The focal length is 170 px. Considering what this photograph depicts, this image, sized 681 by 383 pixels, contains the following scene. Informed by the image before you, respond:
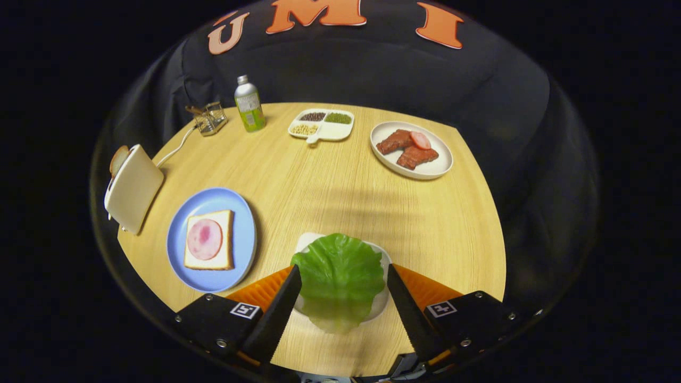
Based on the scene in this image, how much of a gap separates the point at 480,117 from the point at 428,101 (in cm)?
23.1

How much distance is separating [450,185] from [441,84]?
1.445 ft

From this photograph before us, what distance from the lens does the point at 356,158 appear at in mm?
365

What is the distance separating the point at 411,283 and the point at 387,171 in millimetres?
274

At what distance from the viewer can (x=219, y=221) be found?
241 mm

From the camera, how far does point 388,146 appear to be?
1.196 ft

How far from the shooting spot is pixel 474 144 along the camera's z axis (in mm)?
567

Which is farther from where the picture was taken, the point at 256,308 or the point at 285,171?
the point at 285,171

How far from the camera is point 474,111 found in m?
0.442

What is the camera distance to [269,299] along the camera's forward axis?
8.5cm

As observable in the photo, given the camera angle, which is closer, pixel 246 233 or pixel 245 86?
pixel 246 233

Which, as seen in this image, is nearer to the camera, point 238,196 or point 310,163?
point 238,196

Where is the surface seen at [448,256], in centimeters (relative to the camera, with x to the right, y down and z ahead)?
(17.4, 11.1, 24.0)

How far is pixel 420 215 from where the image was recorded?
0.285 m

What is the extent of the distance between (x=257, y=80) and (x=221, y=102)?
42.7cm

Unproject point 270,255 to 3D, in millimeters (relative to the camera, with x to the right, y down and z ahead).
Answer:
(-117, 102, 242)

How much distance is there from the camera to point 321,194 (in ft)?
1.021
